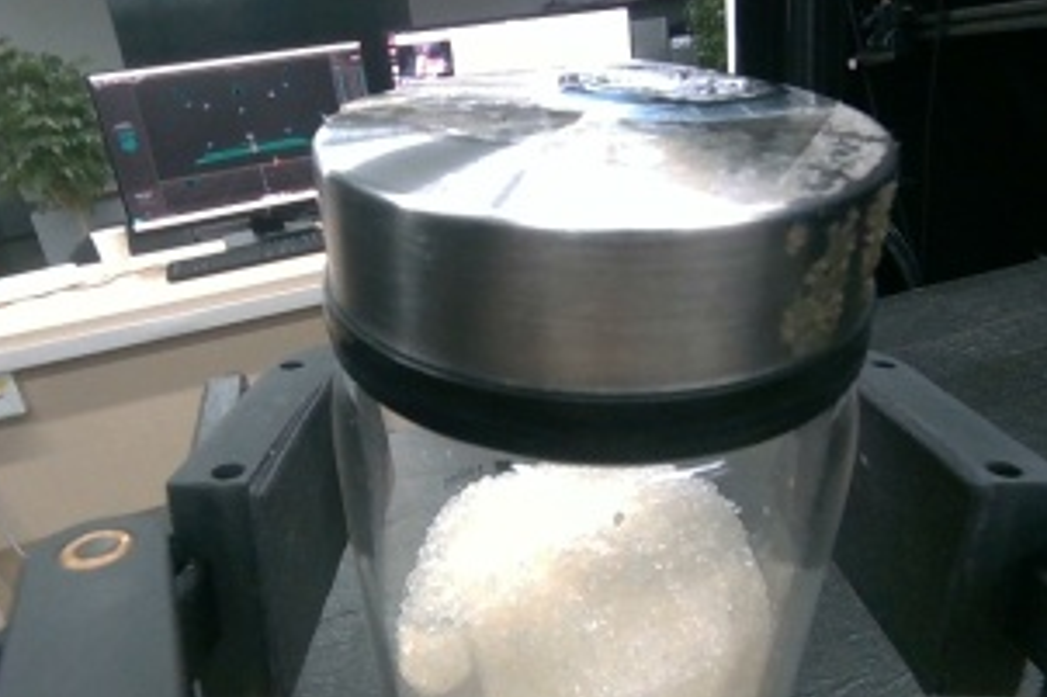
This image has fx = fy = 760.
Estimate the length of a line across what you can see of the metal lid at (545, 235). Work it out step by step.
Real size ≈ 5.0 cm
Opposite edges: (326, 248), (886, 215)
Size in the image = √((886 - 326)² + (248 - 215)²) = 561 px
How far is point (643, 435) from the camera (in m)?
0.062
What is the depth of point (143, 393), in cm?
130.7
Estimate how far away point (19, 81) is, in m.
3.079
